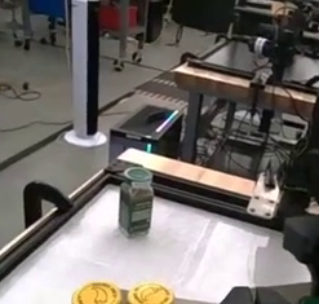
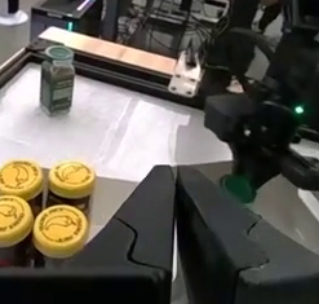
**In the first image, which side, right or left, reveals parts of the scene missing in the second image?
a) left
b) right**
a

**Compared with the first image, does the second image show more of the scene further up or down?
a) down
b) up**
a

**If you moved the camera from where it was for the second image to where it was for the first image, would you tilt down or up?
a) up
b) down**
a

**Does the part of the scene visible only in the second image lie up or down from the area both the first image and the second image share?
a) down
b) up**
a

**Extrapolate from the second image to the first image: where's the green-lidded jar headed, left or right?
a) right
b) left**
a

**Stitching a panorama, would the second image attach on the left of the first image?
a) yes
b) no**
b

